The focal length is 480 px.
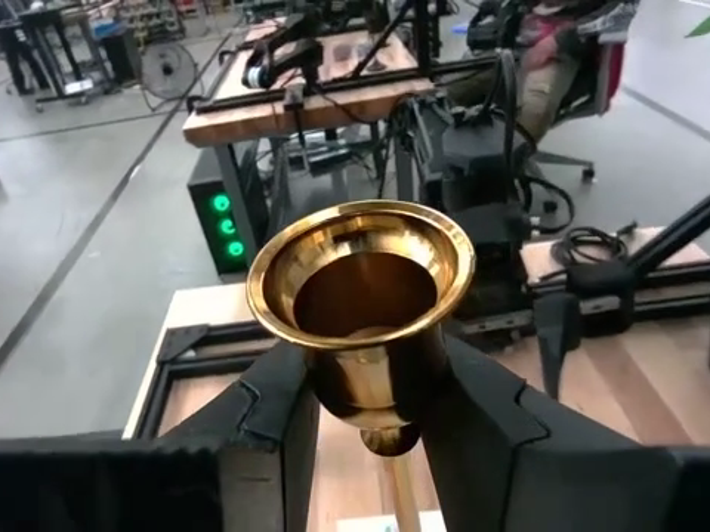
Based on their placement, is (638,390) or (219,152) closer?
(638,390)

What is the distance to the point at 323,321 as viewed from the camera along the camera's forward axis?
3.41 inches

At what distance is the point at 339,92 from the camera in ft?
4.968

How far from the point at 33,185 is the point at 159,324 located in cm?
237.5

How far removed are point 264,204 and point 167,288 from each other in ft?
2.091

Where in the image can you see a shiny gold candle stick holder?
[364,296]

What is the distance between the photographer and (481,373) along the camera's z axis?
0.080 meters

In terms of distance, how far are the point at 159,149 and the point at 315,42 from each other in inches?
105.87

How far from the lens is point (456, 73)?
4.914ft

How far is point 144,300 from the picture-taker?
2.205 metres

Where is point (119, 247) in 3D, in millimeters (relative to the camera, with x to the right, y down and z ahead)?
(-1342, -105, 2639)

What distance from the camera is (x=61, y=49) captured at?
511.8 centimetres

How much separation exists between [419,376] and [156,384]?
0.579m

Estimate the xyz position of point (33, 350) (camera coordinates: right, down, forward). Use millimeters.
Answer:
(-1413, 374, 2003)

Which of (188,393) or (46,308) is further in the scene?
(46,308)

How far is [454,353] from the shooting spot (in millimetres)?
89

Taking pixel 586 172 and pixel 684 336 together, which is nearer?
pixel 684 336

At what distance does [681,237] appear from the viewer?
0.520 meters
